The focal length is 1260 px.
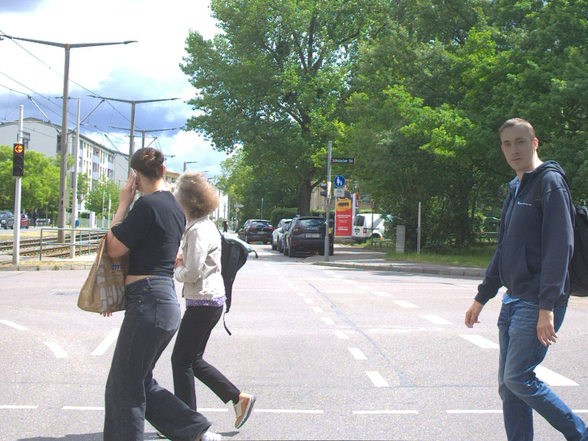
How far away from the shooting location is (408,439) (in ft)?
27.0

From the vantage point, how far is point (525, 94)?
4071 cm

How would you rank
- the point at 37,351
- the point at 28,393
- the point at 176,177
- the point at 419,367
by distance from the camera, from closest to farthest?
the point at 176,177 < the point at 28,393 < the point at 419,367 < the point at 37,351

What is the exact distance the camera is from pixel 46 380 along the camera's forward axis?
10647mm

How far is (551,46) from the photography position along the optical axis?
145 ft

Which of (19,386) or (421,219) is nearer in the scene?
(19,386)

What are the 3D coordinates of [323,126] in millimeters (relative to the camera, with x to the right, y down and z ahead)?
(1902, -5920, 79623)

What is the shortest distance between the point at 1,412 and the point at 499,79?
35.7 m

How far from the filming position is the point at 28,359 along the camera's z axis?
12022 mm

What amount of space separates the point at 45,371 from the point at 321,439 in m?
3.86

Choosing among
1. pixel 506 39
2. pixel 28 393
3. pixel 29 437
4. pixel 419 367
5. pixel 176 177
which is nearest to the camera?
pixel 176 177

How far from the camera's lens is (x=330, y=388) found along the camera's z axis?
10.5m

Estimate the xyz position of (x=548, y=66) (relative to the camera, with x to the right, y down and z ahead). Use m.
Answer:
(8.31, -4.99, 40.98)

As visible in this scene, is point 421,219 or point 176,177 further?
point 421,219

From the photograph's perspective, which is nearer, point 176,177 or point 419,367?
point 176,177

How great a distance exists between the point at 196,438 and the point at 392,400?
351 centimetres

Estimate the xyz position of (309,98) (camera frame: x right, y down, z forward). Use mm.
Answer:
(961, -7642, 79472)

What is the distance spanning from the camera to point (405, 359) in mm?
12827

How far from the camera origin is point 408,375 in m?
11.4

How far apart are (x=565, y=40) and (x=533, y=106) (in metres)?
4.65

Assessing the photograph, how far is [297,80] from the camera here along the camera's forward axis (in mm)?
79590

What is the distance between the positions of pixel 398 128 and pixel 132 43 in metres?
17.3

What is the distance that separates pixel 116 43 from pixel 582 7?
95.2 feet
